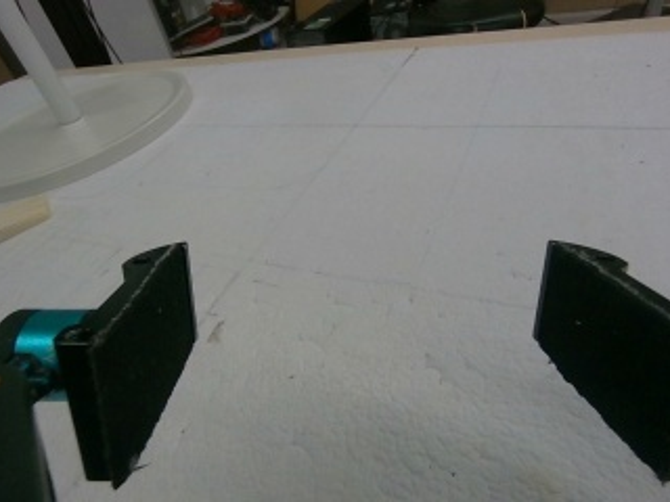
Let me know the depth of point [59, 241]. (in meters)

0.251 m

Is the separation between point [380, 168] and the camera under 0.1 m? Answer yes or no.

no

